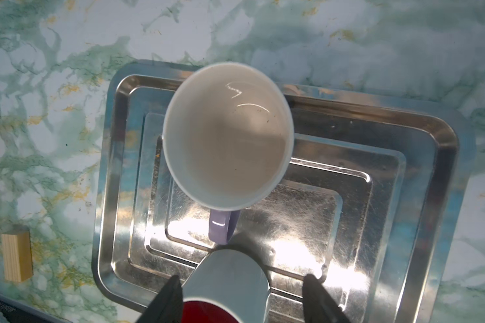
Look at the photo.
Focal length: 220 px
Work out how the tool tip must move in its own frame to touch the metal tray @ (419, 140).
right: 6.3 in, up: 0.7 in and forward: 4.7 in
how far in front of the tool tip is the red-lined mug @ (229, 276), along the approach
2.4 in
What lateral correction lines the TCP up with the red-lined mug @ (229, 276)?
left: 0.2 in
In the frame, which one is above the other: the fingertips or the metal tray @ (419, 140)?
the metal tray @ (419, 140)
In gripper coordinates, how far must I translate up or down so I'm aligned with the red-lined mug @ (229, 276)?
down: 2.8 in
